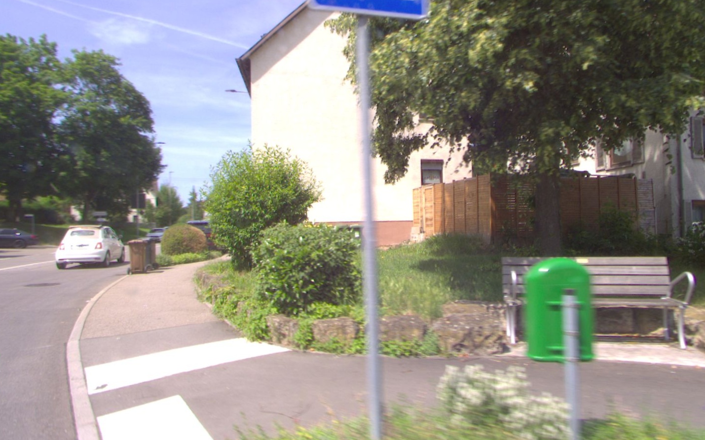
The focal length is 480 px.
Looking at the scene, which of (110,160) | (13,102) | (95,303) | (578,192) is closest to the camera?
(95,303)

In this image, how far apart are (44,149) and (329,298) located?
44.5 meters

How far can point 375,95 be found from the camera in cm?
235

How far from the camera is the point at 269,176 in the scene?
35.4ft

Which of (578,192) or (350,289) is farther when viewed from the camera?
(578,192)

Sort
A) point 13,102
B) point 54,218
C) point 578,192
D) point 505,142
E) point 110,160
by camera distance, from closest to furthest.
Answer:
point 505,142 < point 578,192 < point 13,102 < point 110,160 < point 54,218

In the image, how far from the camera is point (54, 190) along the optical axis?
44640 mm

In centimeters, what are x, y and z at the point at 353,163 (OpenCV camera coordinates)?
(5, -214, 1902)

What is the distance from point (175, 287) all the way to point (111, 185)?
1718 inches

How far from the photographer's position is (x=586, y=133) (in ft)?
24.9

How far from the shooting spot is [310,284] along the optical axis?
5968mm

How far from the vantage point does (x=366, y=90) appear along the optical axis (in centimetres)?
235

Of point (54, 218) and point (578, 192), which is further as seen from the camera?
point (54, 218)

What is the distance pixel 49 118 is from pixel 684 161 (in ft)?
168

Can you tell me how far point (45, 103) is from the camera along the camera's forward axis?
140ft

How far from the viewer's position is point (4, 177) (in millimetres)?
42327

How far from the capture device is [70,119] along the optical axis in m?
42.3

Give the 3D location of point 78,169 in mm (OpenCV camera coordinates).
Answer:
(-23708, -4219, 43268)

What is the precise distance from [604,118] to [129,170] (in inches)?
1928

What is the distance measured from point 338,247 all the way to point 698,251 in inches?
393

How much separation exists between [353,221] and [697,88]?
13264mm

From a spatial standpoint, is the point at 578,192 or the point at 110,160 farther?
the point at 110,160

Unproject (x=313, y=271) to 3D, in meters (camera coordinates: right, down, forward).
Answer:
(-0.47, 0.60, 5.92)
